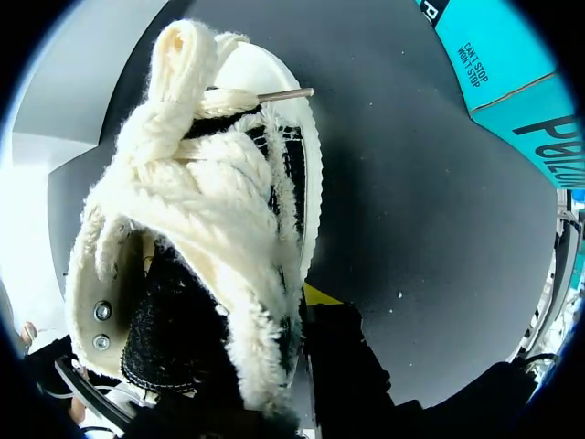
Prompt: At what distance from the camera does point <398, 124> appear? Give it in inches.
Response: 4.2

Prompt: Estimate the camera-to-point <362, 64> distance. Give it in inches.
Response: 4.1

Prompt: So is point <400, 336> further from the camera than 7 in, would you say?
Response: No

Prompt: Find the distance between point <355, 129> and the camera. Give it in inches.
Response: 4.3

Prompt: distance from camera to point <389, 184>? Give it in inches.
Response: 4.3

